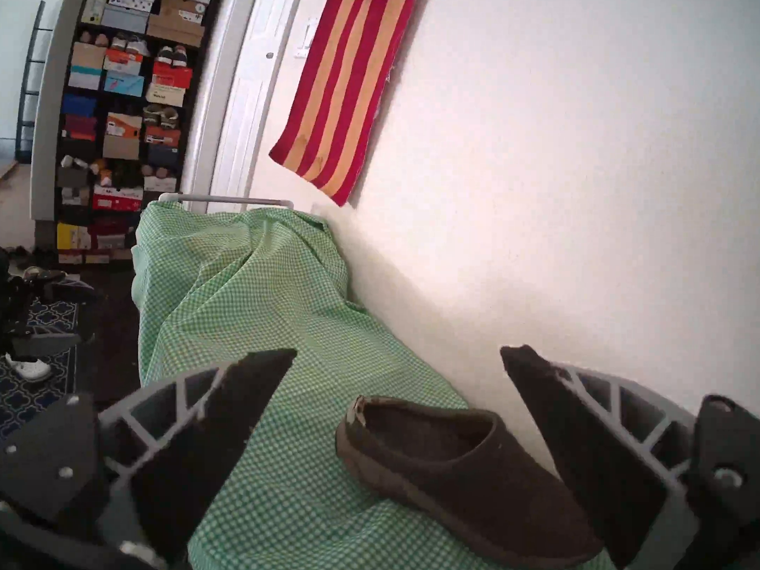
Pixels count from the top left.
I'm curious, is the grey-brown shoe wider than 6.2 inches?

no

hey, in this photo is the grey-brown shoe on the left or right side of the gingham cloth seen at (293, 541)?

right

